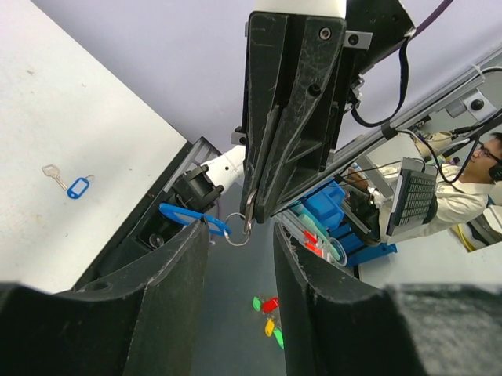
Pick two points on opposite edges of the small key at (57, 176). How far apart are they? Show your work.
Physical size ≈ 4.6 cm
Endpoints: (46, 165), (66, 185)
Size in the image = √((66 − 46)² + (185 − 165)²) = 28 px
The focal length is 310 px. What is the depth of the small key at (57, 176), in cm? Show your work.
Depth = focal length × physical size ÷ size in the image = 310 × 4.6 ÷ 28 = 50.9 cm
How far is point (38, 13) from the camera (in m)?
0.685
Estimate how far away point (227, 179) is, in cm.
56.0
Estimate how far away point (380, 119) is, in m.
0.733
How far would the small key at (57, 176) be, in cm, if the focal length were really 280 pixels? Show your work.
Depth = focal length × physical size ÷ size in the image = 280 × 4.6 ÷ 28 = 46.0 cm
